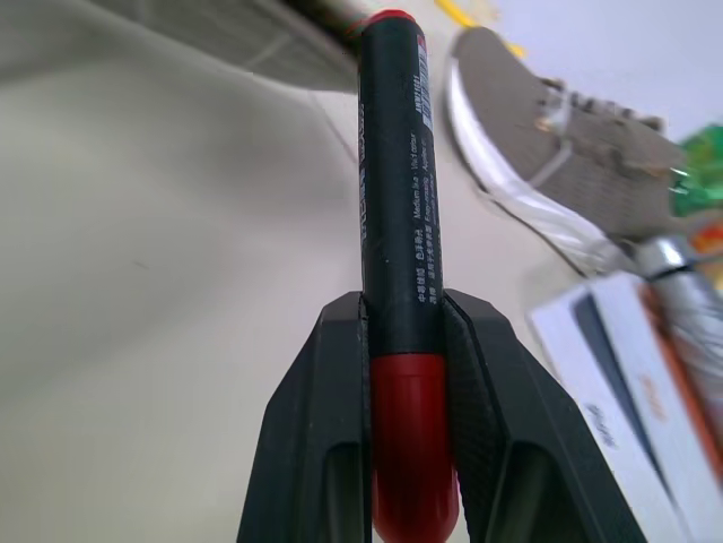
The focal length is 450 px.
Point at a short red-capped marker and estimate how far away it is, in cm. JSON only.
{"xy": [415, 503], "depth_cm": 7.7}
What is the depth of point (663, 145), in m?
0.316
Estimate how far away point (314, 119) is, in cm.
26.7
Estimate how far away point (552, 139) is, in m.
0.326
